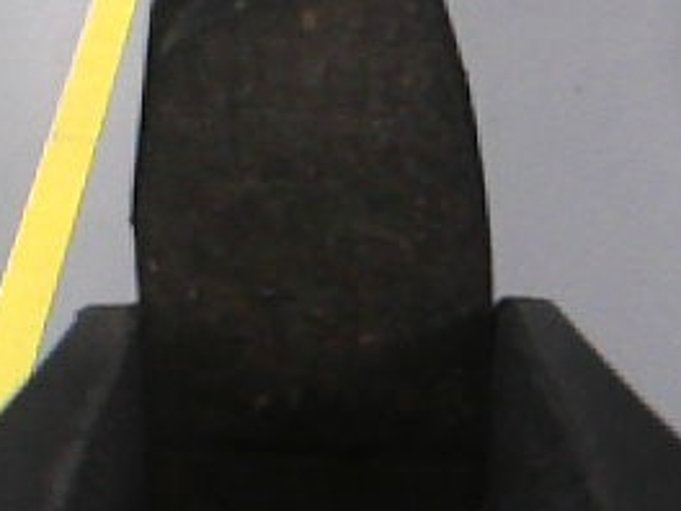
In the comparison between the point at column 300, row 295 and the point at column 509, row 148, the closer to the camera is the point at column 300, row 295.
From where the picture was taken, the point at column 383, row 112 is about 12.3cm away.
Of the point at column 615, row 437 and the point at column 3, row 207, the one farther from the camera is the point at column 3, row 207.
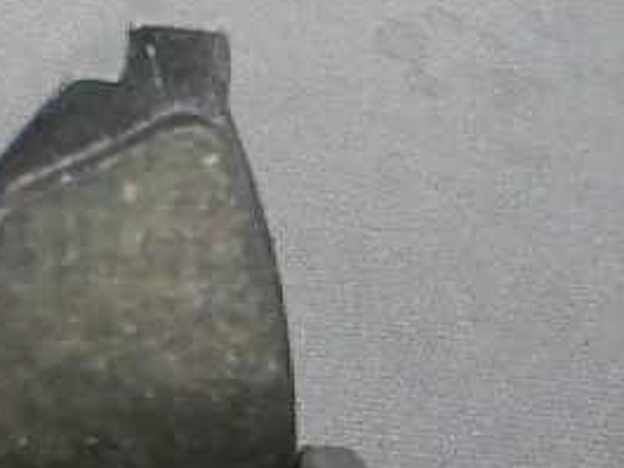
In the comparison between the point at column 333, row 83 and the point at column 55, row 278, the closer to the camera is the point at column 55, row 278.
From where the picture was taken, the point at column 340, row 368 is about 36.0cm away.
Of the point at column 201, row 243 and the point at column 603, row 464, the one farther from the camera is the point at column 603, row 464.
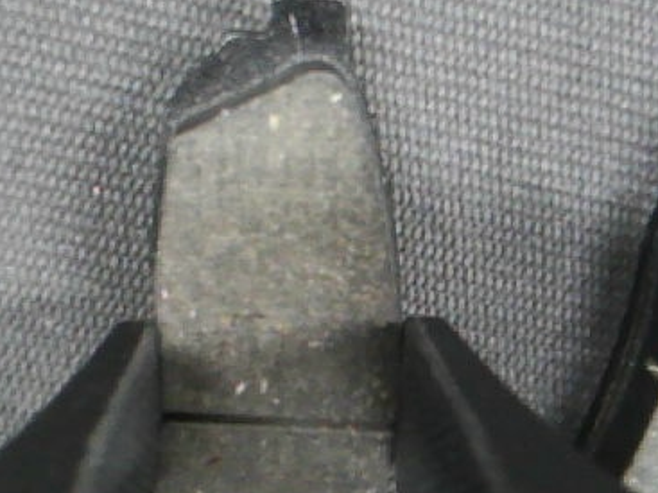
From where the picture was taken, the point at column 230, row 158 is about 11.8cm away.
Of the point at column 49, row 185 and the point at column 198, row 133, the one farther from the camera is the point at column 49, row 185.
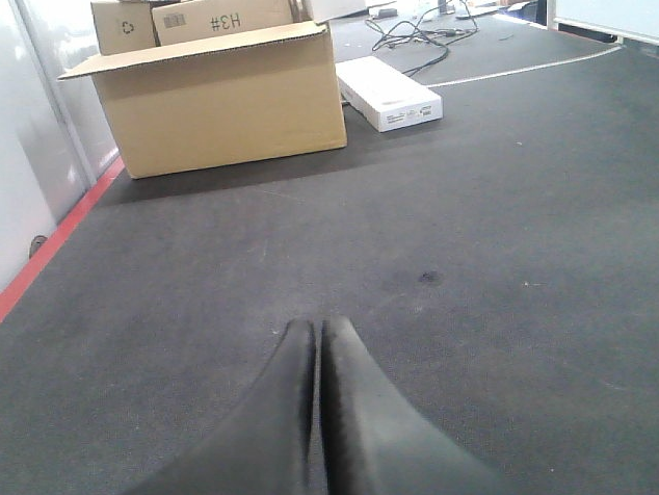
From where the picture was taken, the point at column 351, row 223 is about 74.2cm away.
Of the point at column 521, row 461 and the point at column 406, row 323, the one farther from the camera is the point at column 406, row 323.
